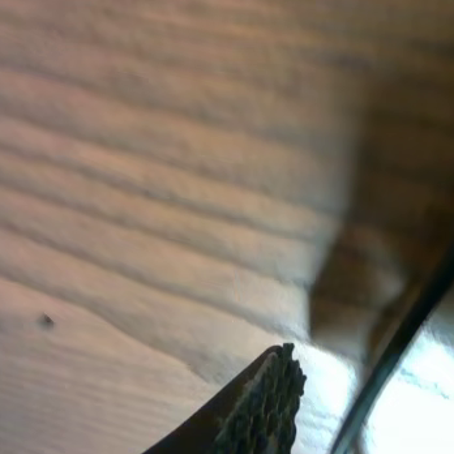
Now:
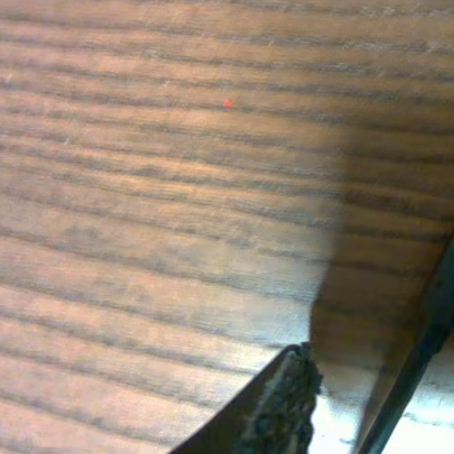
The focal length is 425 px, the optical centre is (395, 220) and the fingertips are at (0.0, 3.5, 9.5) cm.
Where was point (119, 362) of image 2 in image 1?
[161, 219]
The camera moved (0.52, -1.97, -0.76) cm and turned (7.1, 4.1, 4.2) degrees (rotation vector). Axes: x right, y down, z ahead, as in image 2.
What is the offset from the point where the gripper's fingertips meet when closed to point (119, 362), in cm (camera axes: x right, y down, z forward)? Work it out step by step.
Same point in image 1: (161, 219)
Lens distortion: small
With the camera's turn undone = (161, 219) rotated by (-7.1, -4.1, -4.2) degrees = (120, 292)
Parallax in y = 292 - 362 = -70 px
Pixels from centre = 292 - 220 = 72 px
Depth = (focal length × move down - pixels from centre × move ahead) / parallax = (425 × (-1.97) - 72 × (-0.76)) / (-70) = (-837.25 - (-54.72)) / (-70) = -782.53 / (-70) = 11.2 cm
Right of the camera = (x - centre x) × depth / focal length = (119 - 395) × 11.2 / 425 = -7.3 cm
Down from the camera = (y - centre y) × depth / focal length = (362 - 220) × 11.2 / 425 = 3.7 cm
From the fingertips = (right, down, depth) - fingertips = (-7.3, 3.7, 11.2) - (0.0, 3.5, 9.5) = (-7.3, 0.2, 1.7) cm
Between the fingers? no
